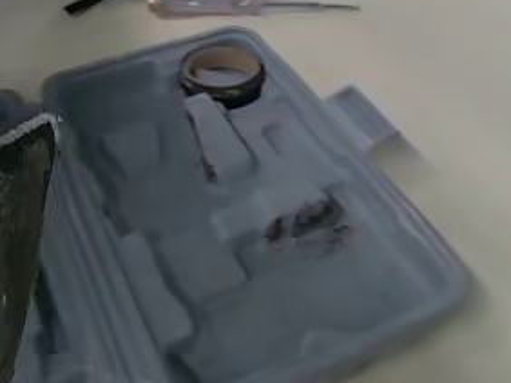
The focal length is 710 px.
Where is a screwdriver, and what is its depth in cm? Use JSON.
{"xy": [169, 2], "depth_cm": 43.4}
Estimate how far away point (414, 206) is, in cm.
29.3
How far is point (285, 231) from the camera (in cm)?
29.1
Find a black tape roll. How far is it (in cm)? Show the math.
Pixel: (221, 57)
Opposite edges: (183, 61), (261, 87)
Size in the image = √((261 − 183)² + (87 − 61)²) = 82 px
True size ≈ 4.3 cm
Depth = focal length × true size ÷ size in the image = 710 × 4.3 ÷ 82 = 37.2 cm
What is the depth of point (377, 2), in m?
0.452
